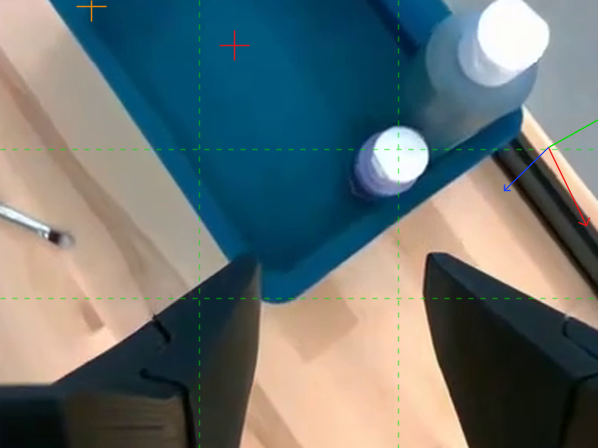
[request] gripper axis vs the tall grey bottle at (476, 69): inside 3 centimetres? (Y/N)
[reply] N
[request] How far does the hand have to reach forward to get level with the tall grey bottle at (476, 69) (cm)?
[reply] 11.2 centimetres
